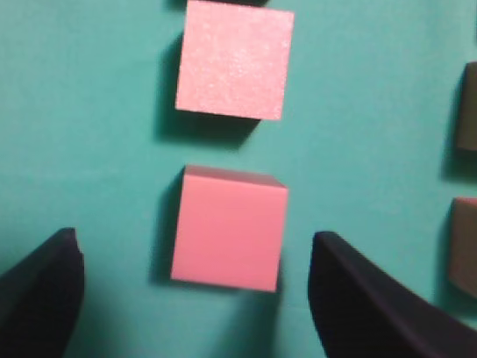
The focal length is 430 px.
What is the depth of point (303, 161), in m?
0.149
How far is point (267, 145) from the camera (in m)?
0.149
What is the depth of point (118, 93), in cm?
14.7
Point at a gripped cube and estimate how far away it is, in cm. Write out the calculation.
Location: (232, 212)
Opposite edges: (178, 221), (282, 235)
Size in the image = √((282 − 178)² + (235 − 221)²) = 105 px
Actual size ≈ 2.9 cm
Distance from the camera = focal length × actual size ÷ size in the image = 430 × 2.9 ÷ 105 = 11.9 cm
